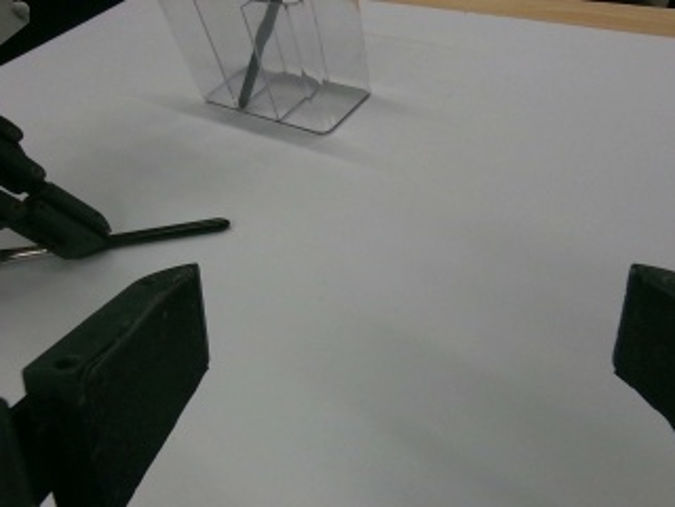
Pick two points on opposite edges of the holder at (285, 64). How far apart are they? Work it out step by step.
Physical span ≈ 13.1 cm
Opposite edges: (190, 67), (368, 67)
Span in pixels = 368 - 190 = 178 px
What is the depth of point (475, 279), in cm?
21.7
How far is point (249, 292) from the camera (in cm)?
23.1
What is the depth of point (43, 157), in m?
0.341
